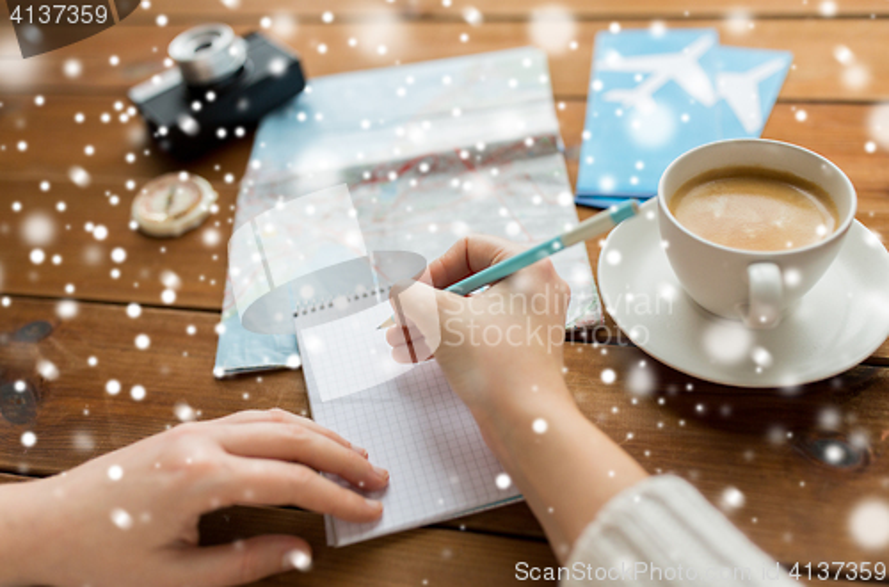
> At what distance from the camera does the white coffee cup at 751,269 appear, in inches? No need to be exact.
The depth is 18 inches.
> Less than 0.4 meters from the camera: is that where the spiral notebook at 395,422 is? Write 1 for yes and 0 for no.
0
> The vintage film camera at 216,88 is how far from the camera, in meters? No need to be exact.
Roughly 0.67 meters.
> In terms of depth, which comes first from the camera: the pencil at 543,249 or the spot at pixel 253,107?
The pencil at 543,249 is closest.
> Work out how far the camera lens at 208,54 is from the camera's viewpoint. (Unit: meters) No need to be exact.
Looks like 0.66 meters.
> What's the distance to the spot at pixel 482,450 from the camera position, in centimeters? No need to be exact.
The spot at pixel 482,450 sits about 49 centimeters away.
